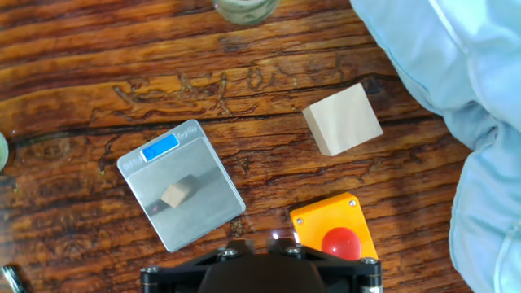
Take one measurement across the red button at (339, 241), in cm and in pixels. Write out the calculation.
Actual span ≈ 3.7 cm
Edges: (324, 236), (361, 249)
Span in pixels = √((361 - 324)² + (249 - 236)²) = 39 px
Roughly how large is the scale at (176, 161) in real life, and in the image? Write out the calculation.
Actual span ≈ 12.3 cm
Edges: (154, 138), (208, 232)
Span in pixels = √((208 - 154)² + (232 - 138)²) = 108 px
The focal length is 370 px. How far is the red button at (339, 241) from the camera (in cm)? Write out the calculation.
Distance from the camera = focal length × actual span / span in pixels = 370 × 3.7 / 39 = 35.1 cm
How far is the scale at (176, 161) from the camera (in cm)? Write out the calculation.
Distance from the camera = focal length × actual span / span in pixels = 370 × 12.3 / 108 = 42.1 cm
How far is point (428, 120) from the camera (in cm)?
43.8
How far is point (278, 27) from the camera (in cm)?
43.2
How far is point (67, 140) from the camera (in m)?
0.429
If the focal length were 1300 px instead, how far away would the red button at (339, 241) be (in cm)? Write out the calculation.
Distance from the camera = focal length × actual span / span in pixels = 1300 × 3.7 / 39 = 123.3 cm
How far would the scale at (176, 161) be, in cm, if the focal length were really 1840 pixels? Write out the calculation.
Distance from the camera = focal length × actual span / span in pixels = 1840 × 12.3 / 108 = 209.6 cm
